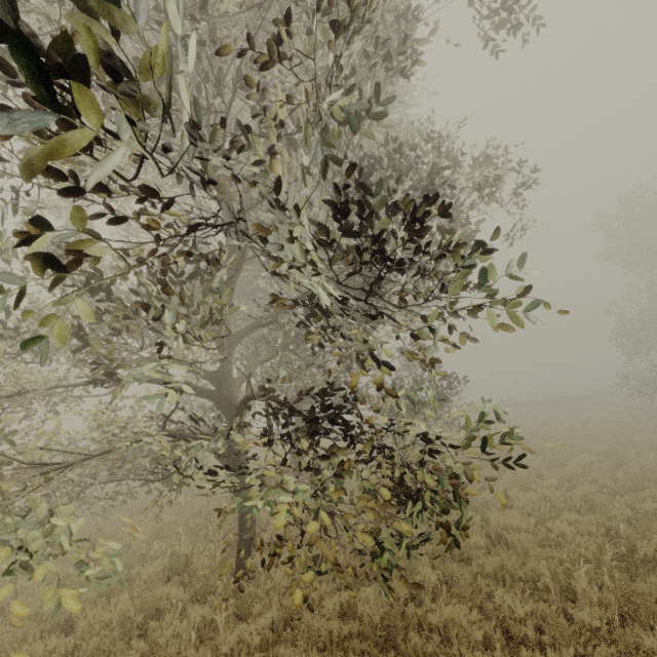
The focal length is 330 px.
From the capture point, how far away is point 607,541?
655 centimetres

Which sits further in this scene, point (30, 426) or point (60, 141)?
point (30, 426)

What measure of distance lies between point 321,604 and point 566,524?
17.6 ft

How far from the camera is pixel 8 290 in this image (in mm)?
5113

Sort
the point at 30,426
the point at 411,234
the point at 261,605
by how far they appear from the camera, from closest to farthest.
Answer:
the point at 411,234 → the point at 261,605 → the point at 30,426

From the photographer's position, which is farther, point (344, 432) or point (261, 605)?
point (261, 605)

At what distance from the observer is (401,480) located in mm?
4758

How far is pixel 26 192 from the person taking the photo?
7.59 feet

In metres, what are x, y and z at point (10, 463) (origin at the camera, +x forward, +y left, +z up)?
(4.43, 4.29, -1.82)

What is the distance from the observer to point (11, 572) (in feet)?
9.68

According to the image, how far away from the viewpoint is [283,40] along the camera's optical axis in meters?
2.04

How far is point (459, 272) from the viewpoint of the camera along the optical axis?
267 centimetres

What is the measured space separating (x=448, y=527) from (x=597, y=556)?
4732 mm

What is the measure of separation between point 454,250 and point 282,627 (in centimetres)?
614

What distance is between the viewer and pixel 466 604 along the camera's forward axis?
524 cm

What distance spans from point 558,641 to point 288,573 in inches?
152

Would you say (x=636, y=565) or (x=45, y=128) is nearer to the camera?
(x=45, y=128)

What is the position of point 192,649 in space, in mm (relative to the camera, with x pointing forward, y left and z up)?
(4297, 1779, -4196)

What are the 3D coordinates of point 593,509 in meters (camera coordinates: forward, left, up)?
(8.45, -6.82, -4.66)

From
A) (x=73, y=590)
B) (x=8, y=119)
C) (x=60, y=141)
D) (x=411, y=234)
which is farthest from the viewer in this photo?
(x=73, y=590)

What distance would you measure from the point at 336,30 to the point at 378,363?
269cm

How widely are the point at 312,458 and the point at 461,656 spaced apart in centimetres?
326

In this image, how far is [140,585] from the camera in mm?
6434
